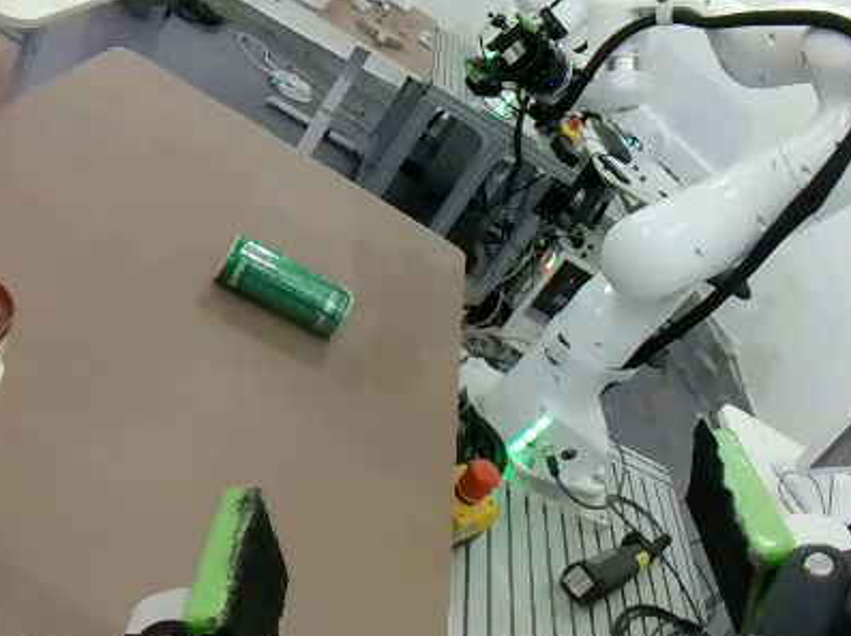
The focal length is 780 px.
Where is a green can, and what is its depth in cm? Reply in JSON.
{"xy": [284, 285], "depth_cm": 74.5}
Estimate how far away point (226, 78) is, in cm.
334.8
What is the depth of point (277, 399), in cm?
66.1
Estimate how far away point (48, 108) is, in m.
0.792
